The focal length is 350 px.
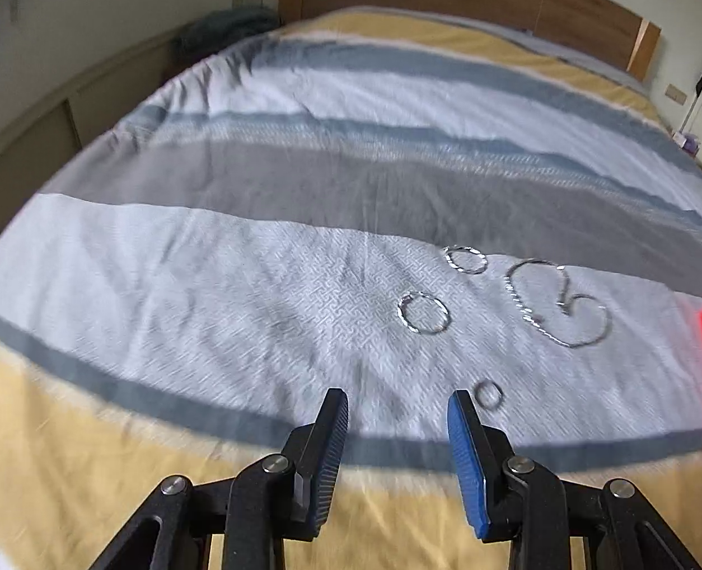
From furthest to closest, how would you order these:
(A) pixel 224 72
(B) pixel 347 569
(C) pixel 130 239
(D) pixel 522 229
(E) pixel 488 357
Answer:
(A) pixel 224 72 → (D) pixel 522 229 → (C) pixel 130 239 → (E) pixel 488 357 → (B) pixel 347 569

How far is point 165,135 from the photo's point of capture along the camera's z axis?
46.0 cm

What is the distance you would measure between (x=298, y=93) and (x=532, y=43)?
1083mm

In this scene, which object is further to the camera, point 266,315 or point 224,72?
point 224,72

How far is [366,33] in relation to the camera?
37.76 inches

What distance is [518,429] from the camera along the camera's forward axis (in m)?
0.198

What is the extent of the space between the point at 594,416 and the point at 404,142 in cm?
40.5

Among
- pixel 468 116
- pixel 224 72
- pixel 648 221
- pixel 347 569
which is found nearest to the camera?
pixel 347 569

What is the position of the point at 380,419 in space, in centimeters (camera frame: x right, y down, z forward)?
(1.7, 8.4, 20.5)

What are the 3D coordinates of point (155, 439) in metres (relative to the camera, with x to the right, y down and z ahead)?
(-0.129, 0.095, 0.180)

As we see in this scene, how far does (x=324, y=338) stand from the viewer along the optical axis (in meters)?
0.242

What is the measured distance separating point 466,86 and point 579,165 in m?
0.345

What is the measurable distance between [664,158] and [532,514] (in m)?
1.111

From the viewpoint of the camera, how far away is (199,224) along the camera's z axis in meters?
0.314

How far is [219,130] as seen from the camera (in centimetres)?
45.9

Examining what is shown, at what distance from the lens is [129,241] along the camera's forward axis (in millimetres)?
294

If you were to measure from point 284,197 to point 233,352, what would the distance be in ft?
0.597

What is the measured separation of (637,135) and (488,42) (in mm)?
617

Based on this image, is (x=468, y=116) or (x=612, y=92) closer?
(x=468, y=116)

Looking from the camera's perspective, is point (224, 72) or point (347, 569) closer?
point (347, 569)

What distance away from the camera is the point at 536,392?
8.45 inches

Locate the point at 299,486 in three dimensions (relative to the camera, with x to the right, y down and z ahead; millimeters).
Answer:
(-14, 47, 71)

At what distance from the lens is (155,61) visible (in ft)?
3.680
